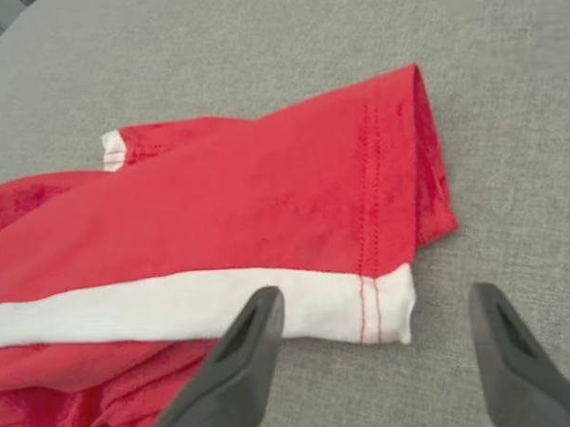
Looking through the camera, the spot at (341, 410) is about 6.0 inches away.
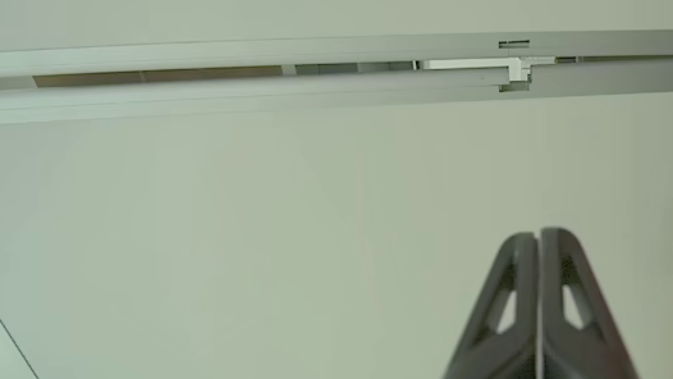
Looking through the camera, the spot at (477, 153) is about 30.4 inches away.
